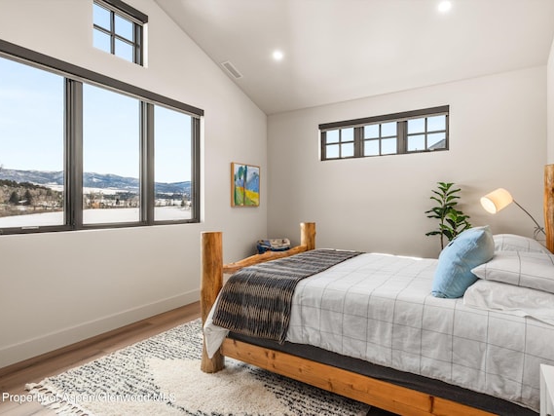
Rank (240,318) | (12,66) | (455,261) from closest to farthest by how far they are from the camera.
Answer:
(455,261)
(240,318)
(12,66)

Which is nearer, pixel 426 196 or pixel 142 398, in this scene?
pixel 142 398

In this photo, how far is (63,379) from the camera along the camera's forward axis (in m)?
2.22

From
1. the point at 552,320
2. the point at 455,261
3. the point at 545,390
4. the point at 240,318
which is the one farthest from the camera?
the point at 240,318

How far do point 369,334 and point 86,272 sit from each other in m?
2.47

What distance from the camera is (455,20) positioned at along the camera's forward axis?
3.25 meters

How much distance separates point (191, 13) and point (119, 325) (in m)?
3.38

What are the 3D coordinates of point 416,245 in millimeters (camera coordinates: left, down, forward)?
(-1768, 482, 4243)

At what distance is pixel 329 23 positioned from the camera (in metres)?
3.57

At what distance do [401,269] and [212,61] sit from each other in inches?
138

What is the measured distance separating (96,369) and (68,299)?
76cm

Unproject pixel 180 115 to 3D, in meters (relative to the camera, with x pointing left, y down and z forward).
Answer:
(1.16, -1.12, 4.02)

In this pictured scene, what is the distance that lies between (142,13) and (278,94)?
2043mm

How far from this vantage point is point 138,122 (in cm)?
357

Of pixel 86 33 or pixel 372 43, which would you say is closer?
pixel 86 33

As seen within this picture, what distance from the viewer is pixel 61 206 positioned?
9.39 feet

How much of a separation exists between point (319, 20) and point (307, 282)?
290cm

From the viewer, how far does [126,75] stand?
3.28m

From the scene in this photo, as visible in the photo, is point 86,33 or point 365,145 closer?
point 86,33

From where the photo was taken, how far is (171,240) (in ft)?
12.4

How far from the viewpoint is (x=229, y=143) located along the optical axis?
4.65m

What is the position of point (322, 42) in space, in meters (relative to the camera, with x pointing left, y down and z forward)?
(-0.52, -1.90, 3.82)

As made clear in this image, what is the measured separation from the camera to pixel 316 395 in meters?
2.05
